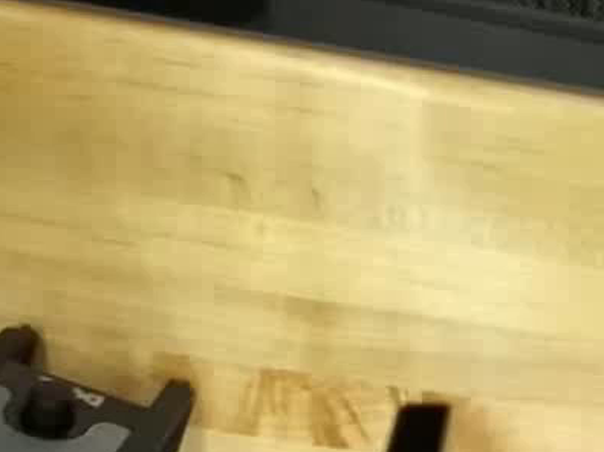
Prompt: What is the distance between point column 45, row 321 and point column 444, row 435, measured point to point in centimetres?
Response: Approximately 28.5cm.

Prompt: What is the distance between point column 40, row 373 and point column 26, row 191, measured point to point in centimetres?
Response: Approximately 6.1cm.

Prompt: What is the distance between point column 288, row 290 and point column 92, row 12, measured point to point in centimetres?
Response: Approximately 10.8cm.

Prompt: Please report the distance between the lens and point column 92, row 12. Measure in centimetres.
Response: The depth is 39.2cm.

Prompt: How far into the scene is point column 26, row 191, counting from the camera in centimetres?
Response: Maybe 40.4cm.

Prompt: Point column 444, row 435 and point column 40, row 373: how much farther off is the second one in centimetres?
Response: Depth difference is 24.4cm.

